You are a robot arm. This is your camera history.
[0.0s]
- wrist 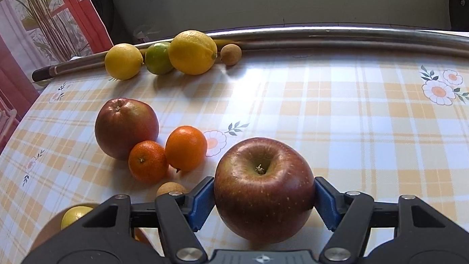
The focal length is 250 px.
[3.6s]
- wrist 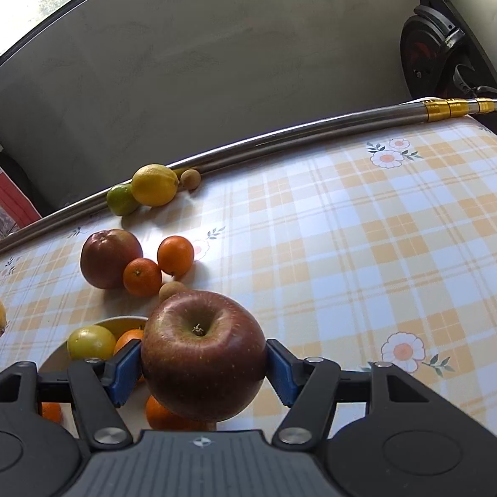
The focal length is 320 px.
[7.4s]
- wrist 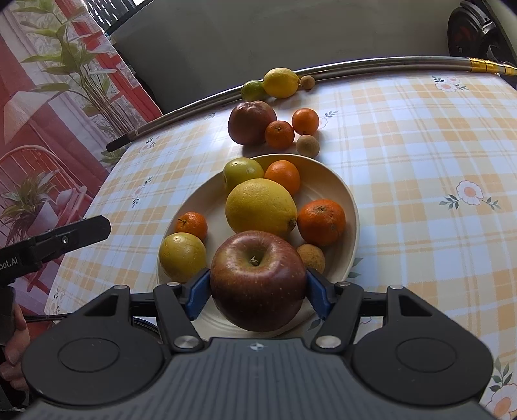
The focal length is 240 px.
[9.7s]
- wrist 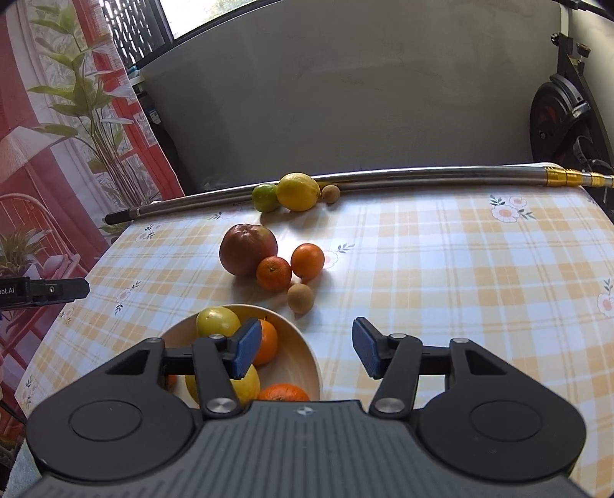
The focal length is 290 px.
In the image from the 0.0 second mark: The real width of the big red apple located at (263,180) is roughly 5.1 cm.
